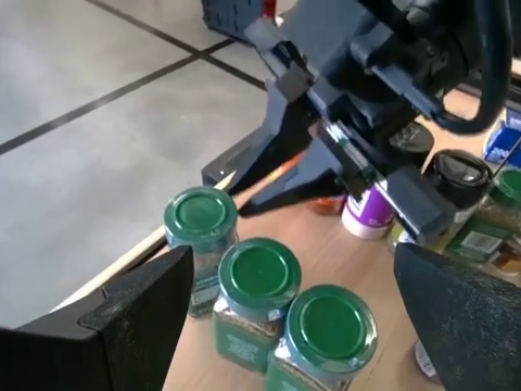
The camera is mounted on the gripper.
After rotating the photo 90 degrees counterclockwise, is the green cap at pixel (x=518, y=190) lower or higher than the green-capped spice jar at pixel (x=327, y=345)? higher
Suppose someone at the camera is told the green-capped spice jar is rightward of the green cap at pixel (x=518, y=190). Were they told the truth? no
